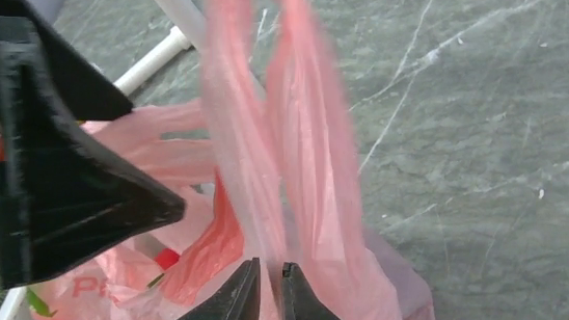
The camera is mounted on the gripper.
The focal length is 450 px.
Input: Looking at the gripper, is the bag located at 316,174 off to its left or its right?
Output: Right.
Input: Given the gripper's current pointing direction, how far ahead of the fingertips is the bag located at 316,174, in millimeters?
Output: Approx. 31 millimeters.
